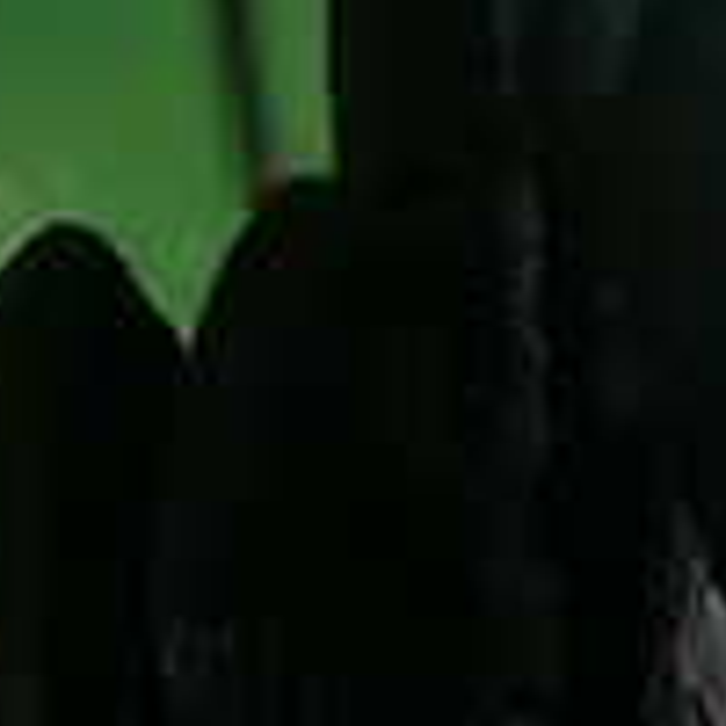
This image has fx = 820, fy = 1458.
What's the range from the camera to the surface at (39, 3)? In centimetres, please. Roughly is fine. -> 112
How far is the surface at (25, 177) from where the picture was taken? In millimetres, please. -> 1137
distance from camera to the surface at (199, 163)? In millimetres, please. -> 1240
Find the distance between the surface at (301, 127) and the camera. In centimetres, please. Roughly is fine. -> 130
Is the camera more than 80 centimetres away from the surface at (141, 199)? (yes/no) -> yes
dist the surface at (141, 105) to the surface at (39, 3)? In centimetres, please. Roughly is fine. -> 16
